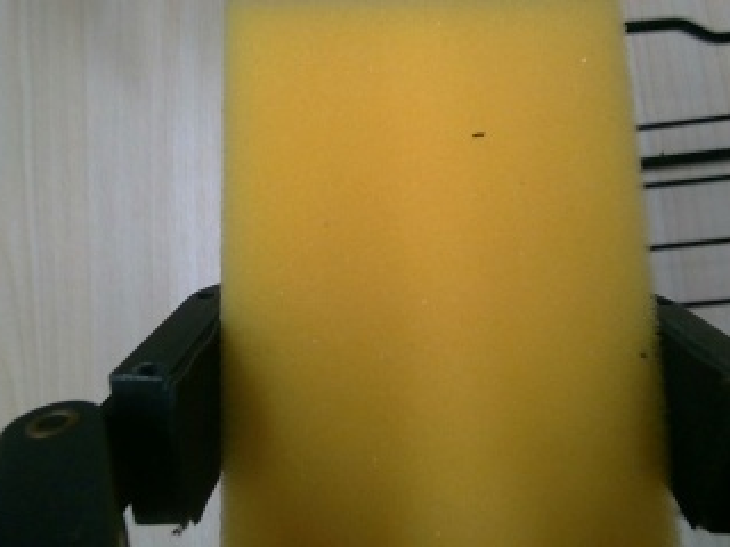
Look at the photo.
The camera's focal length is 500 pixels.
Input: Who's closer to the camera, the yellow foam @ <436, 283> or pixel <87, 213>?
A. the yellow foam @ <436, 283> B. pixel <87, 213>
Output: A
